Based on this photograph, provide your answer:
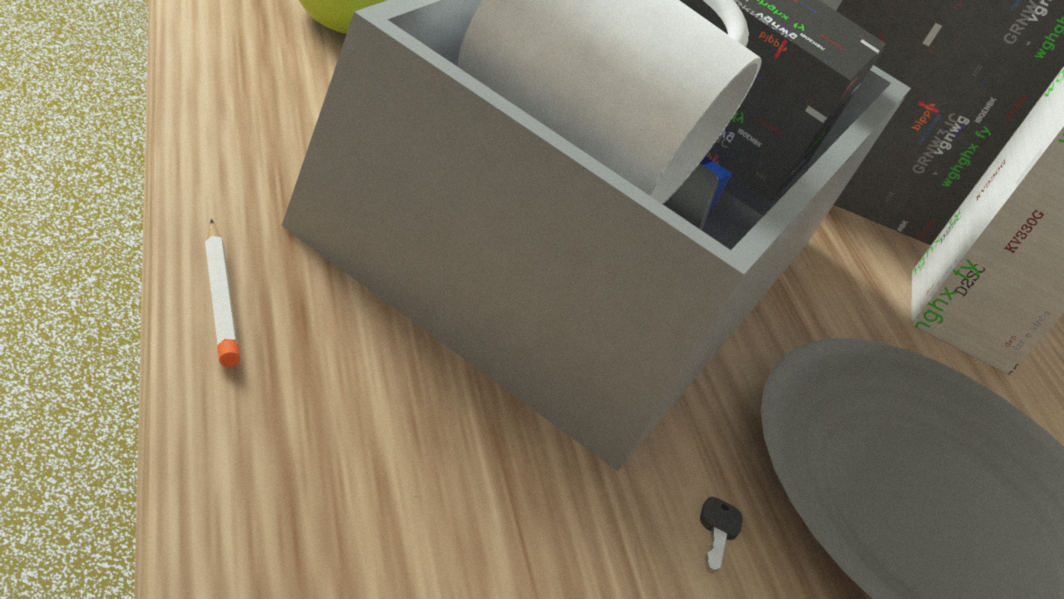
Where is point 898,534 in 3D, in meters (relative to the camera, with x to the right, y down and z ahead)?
(0.177, 0.113, 0.594)

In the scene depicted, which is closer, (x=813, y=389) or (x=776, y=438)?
(x=776, y=438)

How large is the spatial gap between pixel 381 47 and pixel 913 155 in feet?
1.43

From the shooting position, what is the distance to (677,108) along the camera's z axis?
0.53m

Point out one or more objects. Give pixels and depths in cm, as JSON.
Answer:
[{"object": "key", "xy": [720, 528], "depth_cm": 54.7}]

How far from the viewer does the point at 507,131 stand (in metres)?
0.51

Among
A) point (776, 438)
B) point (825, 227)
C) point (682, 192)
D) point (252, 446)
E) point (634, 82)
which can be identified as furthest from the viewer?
point (825, 227)

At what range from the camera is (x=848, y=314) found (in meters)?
0.74

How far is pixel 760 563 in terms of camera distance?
21.50 inches

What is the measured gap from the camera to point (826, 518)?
0.57 meters

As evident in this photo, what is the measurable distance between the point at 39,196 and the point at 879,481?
1182mm

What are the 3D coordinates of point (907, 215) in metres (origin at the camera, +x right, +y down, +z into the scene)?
(0.259, -0.058, 0.849)

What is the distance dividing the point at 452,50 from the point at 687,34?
133mm

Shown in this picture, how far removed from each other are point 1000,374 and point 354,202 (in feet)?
1.41

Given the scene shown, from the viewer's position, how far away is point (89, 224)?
4.879 feet

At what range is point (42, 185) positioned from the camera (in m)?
1.51

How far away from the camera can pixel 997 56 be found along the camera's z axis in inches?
30.57

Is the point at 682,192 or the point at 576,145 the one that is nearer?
the point at 576,145
